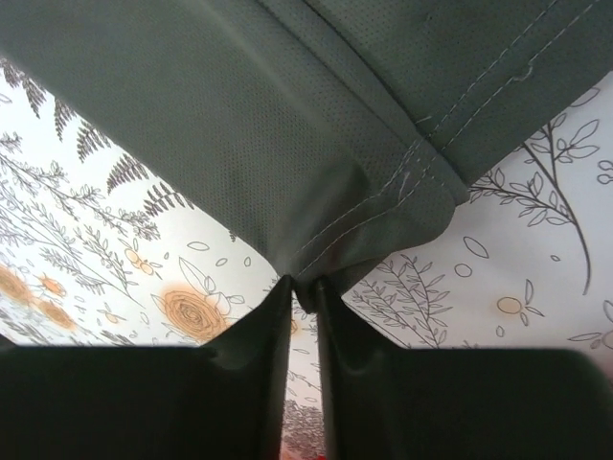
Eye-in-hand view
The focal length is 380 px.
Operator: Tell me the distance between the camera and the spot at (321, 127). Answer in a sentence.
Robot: The depth at the spot at (321, 127) is 11.7 centimeters.
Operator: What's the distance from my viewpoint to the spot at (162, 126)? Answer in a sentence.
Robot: The distance from the camera to the spot at (162, 126) is 14.1 centimeters.
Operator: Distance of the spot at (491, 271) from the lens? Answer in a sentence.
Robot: The spot at (491, 271) appears at a camera distance of 13.2 centimeters.
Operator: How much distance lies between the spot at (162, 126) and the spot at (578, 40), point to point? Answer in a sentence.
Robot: The vector from the spot at (162, 126) to the spot at (578, 40) has a length of 12.9 centimeters.
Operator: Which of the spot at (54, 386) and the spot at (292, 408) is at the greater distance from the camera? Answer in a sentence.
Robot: From the camera's viewpoint, the farther of the spot at (54, 386) and the spot at (292, 408) is the spot at (292, 408).
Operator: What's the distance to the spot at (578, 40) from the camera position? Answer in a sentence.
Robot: Looking through the camera, the spot at (578, 40) is about 8.5 centimeters away.
